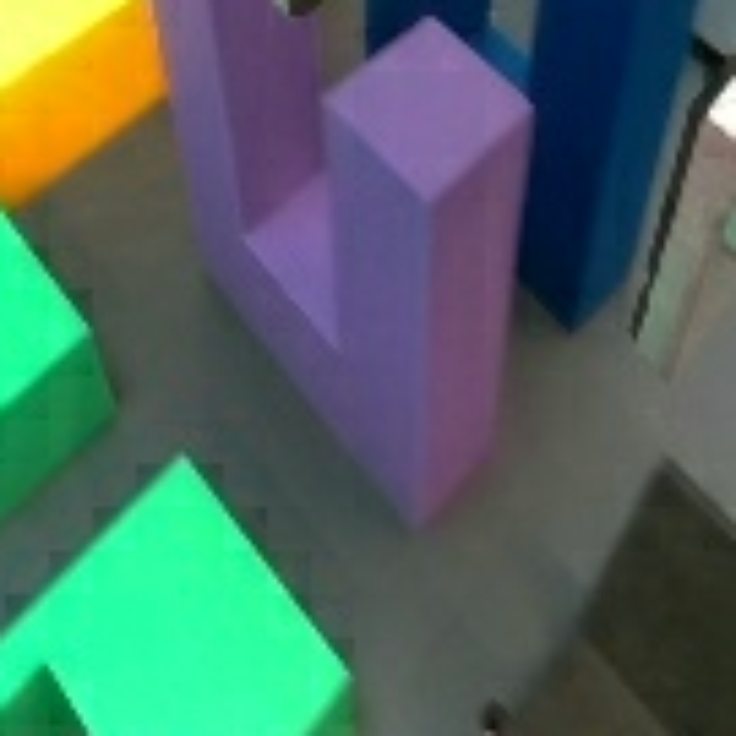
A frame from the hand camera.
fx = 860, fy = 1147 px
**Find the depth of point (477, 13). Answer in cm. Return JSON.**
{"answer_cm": 26.9}

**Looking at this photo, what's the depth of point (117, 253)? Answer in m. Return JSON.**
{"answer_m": 0.284}

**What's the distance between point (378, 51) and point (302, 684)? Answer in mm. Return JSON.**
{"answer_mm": 160}

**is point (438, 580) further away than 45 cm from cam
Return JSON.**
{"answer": false}

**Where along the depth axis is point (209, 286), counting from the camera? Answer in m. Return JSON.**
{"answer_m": 0.277}

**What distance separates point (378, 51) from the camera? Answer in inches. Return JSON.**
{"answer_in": 11.1}

